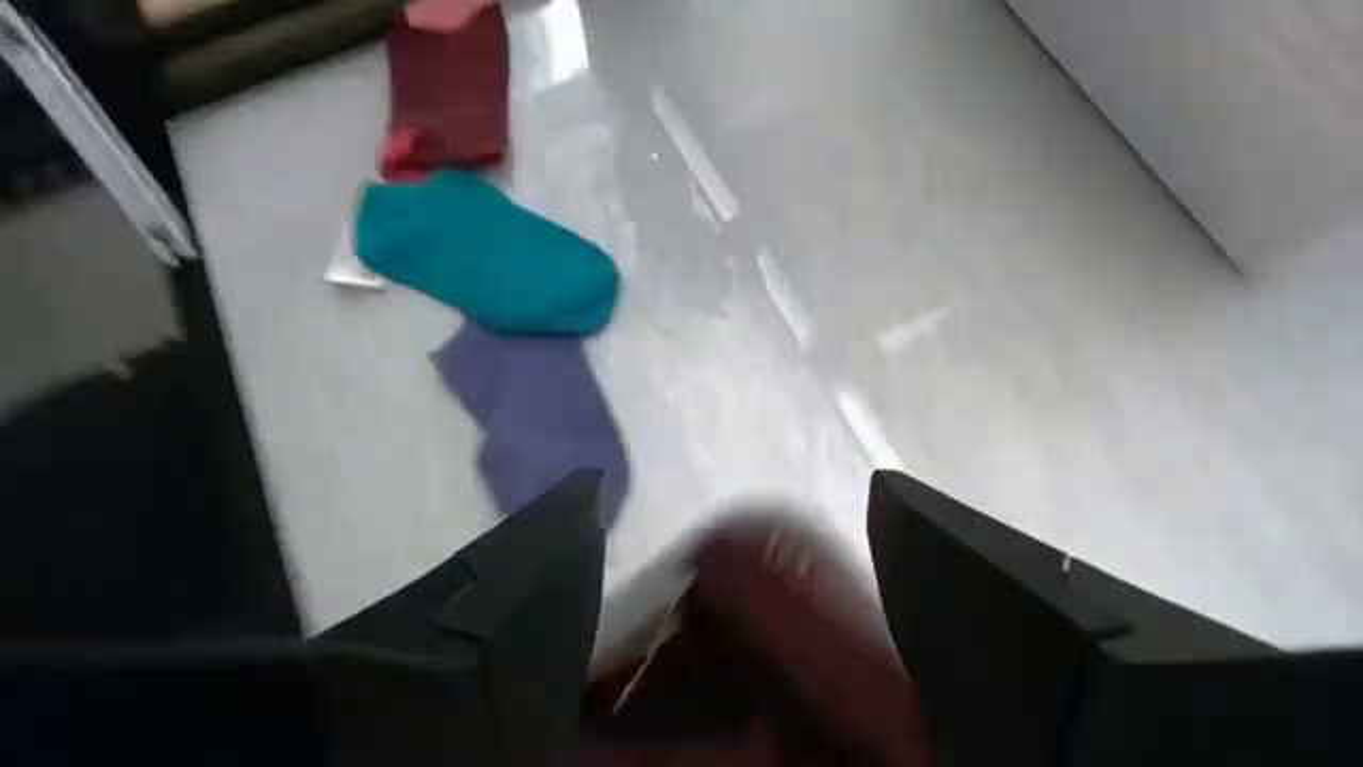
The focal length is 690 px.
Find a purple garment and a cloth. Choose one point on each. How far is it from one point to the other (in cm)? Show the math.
Purple garment: at (518, 376), depth ≈ 39.6 cm
Cloth: at (452, 241), depth ≈ 41.6 cm
Gap in the image plane ≈ 9.3 cm
Depth gap = 41.6 − 39.6 = 2.0 cm
Straight-line distance = √(gap in the image plane² + depth gap²) = √(9.3² + 2.0²) = 9.5 cm
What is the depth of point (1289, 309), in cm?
40.6
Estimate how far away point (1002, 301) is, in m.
0.408
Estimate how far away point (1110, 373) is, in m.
0.399
